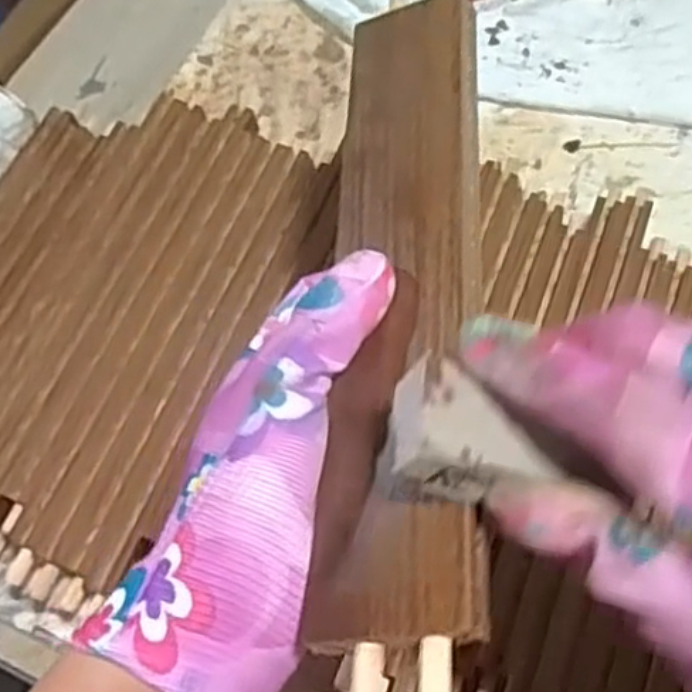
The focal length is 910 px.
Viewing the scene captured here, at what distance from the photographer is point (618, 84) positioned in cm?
57.0

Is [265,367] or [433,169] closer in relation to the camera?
[265,367]

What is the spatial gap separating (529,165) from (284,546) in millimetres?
372

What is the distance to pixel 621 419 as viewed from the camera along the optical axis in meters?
0.21

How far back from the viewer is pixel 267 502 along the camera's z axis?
269mm

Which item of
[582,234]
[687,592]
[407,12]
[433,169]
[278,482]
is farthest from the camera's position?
[582,234]

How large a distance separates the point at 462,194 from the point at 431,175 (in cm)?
1.8

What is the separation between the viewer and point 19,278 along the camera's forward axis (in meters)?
0.52

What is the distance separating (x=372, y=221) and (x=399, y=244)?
1.8 centimetres

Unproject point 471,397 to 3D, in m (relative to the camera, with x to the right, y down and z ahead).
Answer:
(0.034, 0.014, 0.244)

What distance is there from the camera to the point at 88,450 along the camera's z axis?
1.533 ft

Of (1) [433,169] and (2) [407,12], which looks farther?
(2) [407,12]

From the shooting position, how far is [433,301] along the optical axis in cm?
29.9

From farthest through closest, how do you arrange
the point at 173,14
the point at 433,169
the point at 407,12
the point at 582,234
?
the point at 173,14, the point at 582,234, the point at 407,12, the point at 433,169

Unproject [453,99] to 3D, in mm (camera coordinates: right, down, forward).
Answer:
(40, -92, 334)

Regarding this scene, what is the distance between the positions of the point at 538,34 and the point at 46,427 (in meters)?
0.40

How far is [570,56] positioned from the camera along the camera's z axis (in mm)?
589

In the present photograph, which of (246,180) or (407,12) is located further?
(246,180)

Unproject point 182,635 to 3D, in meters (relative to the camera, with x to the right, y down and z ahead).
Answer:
(-0.045, 0.081, 0.265)

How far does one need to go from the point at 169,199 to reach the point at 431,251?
0.853 feet

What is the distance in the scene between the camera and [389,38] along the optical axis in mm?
371

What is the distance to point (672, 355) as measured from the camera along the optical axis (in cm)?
22.4

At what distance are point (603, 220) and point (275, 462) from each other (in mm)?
288
